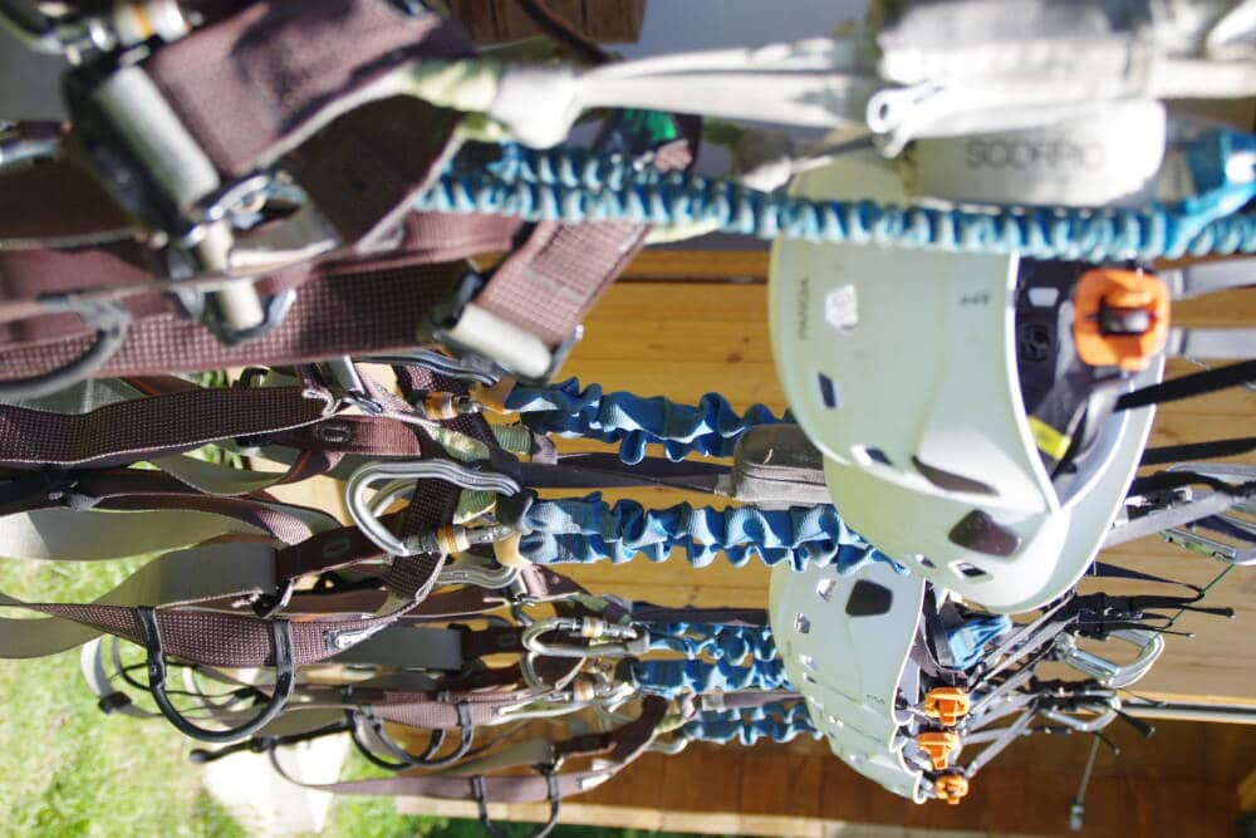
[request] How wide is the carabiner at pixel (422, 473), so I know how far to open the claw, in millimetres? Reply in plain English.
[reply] The carabiner at pixel (422, 473) measures 57 mm across.
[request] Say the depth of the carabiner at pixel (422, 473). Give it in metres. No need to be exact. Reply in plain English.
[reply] From the lens, the carabiner at pixel (422, 473) is about 1.12 m away.
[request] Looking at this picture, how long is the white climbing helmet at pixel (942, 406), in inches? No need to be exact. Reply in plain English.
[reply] Tip to tip, the white climbing helmet at pixel (942, 406) measures about 10 in.
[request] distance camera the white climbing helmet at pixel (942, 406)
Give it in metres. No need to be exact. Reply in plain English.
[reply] The z-distance from the camera to the white climbing helmet at pixel (942, 406) is 0.93 m.
